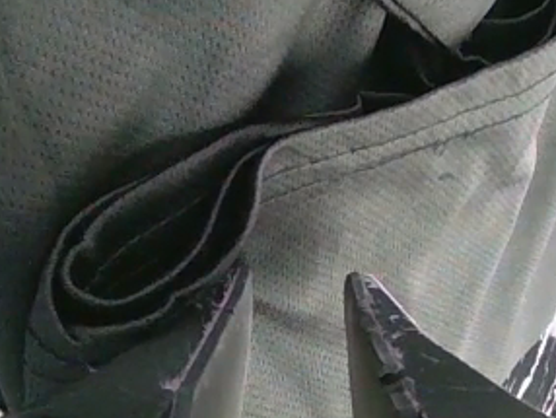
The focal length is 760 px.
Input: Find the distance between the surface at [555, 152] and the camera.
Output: It's 25.5 cm away.
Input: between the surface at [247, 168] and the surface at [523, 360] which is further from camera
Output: The surface at [523, 360].
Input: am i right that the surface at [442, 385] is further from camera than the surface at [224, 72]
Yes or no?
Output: No
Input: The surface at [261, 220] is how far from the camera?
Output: Roughly 14.3 cm from the viewpoint.
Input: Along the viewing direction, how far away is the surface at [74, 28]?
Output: The camera is 10.2 cm from the surface at [74, 28].
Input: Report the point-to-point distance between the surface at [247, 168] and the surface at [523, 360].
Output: Looks like 28.6 cm.
